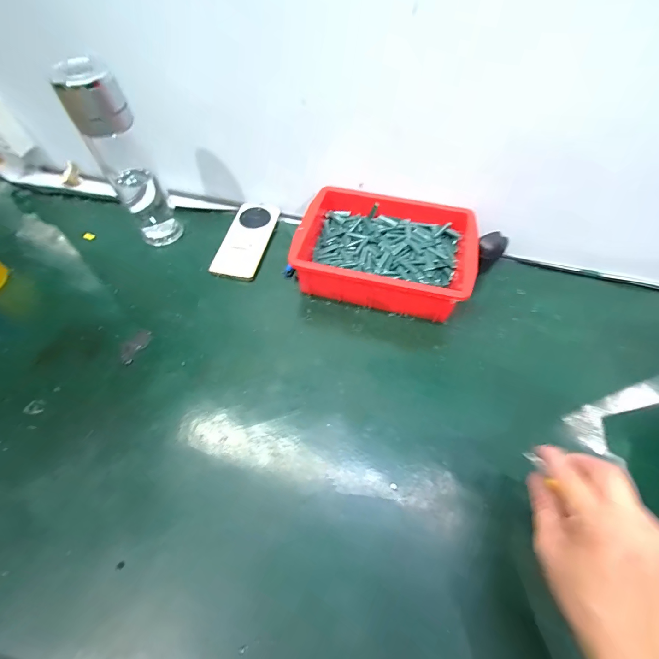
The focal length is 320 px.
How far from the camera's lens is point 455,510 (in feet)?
1.094

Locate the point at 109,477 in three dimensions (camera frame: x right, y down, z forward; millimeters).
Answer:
(-242, 163, 352)

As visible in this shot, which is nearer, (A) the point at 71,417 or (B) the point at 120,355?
(A) the point at 71,417

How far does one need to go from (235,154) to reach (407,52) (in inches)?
12.98

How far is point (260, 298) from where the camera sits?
489 mm

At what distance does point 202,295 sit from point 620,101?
744mm

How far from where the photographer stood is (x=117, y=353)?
1.418 feet

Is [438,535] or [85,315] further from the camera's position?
[85,315]

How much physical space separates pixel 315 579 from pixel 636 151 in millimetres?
779

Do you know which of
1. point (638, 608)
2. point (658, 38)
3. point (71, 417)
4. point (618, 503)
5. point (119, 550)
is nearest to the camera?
point (638, 608)

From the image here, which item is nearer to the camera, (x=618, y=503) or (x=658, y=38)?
(x=618, y=503)

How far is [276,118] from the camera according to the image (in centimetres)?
52.9

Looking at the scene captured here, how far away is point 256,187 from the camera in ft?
1.922

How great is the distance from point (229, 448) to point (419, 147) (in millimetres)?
621

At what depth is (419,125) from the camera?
598 millimetres

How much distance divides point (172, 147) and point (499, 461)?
2.113 feet

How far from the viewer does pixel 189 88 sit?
45.4 centimetres

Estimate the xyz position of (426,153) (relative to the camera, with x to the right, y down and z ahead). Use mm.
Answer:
(189, -344, 623)

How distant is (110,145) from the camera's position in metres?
0.442

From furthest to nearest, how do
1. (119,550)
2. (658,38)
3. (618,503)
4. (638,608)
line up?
(658,38)
(119,550)
(618,503)
(638,608)

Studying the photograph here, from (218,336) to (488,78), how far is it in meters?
0.634

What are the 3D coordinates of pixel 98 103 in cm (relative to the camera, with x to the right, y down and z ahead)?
(-27.8, -27.2, 38.4)

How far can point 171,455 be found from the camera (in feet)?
1.190
